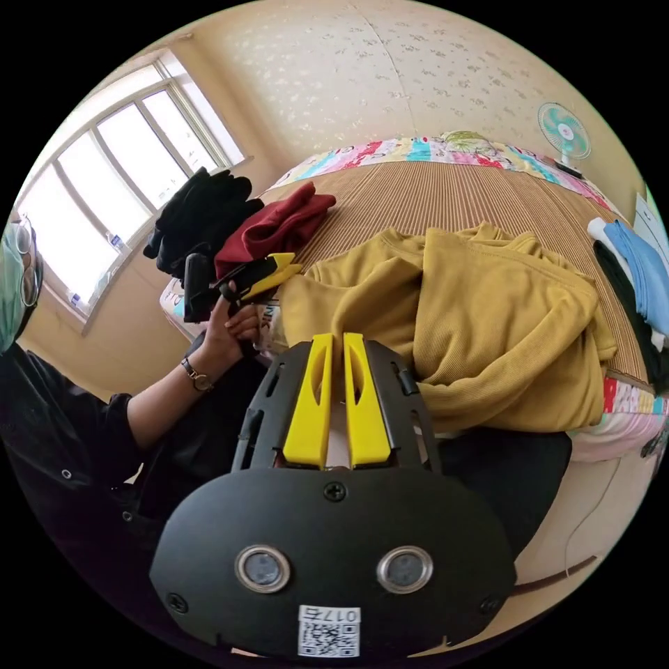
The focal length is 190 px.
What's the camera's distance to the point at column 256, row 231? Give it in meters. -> 0.348 m
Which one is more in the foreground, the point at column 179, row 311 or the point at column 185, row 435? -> the point at column 185, row 435
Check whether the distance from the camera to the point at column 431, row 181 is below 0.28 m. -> no
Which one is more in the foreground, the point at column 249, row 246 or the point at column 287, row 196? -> the point at column 249, row 246
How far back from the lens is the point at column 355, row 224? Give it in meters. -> 0.409 m
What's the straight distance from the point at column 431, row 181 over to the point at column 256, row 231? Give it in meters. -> 0.544 m
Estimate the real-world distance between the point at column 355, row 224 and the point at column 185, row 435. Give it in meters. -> 0.554 m
